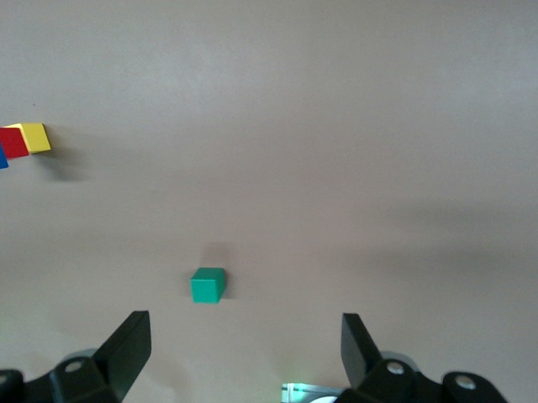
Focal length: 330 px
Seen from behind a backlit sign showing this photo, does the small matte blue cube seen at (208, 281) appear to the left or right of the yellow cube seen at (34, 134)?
left
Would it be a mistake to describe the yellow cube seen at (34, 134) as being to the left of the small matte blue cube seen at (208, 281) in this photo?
no
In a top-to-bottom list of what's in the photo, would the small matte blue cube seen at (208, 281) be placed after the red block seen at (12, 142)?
yes
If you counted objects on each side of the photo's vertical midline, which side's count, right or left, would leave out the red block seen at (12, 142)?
right
